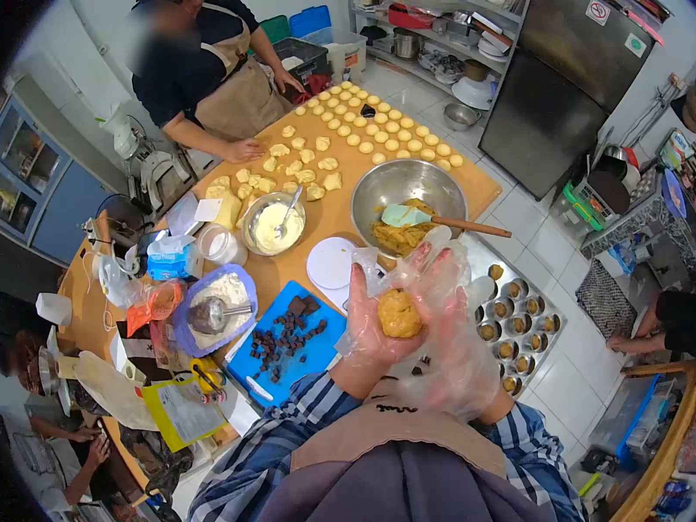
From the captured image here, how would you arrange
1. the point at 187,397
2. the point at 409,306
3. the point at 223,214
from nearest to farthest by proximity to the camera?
the point at 409,306 → the point at 187,397 → the point at 223,214

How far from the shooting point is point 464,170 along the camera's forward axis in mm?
685

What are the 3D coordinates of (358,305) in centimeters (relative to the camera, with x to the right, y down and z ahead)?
(1.2, 5.3, 31.2)

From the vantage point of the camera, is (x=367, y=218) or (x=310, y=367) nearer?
(x=310, y=367)

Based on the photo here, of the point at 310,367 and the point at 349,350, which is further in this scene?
the point at 310,367

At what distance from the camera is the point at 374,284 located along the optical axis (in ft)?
1.060

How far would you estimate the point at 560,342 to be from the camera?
109.8 cm

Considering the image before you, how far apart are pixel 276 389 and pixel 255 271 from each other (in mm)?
303

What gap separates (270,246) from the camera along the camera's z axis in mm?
654

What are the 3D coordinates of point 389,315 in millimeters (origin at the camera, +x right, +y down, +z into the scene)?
(44, 59, 282)

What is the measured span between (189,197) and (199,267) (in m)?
0.273

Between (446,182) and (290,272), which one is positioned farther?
(290,272)

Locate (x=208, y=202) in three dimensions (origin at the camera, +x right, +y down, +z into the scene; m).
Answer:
(-0.430, -0.178, 0.728)

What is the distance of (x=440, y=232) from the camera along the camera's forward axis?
31.9 cm

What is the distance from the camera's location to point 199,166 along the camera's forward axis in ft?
5.393

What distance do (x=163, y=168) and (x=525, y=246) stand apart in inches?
106.53

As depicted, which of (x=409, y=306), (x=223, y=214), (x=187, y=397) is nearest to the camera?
(x=409, y=306)

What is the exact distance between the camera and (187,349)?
0.565 metres

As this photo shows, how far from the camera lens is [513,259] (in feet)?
4.360

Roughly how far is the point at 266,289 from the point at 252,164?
15.89 inches

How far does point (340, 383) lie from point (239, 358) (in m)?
0.392

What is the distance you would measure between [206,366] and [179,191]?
155.9cm

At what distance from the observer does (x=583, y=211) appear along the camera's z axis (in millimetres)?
1071
